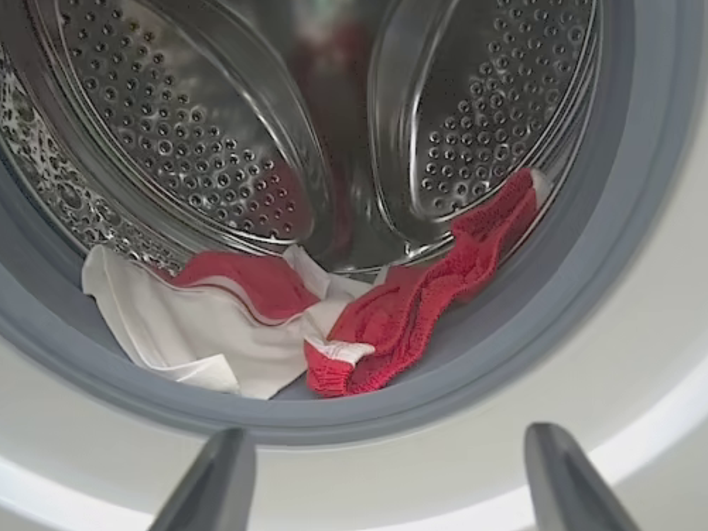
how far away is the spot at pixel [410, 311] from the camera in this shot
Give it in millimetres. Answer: 363
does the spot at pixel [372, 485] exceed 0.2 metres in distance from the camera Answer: Yes.
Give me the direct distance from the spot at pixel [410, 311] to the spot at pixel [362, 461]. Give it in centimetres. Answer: 8.2
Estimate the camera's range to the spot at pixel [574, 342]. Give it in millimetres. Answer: 317
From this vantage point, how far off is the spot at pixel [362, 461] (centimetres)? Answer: 34.8
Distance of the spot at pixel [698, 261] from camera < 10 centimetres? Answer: No.
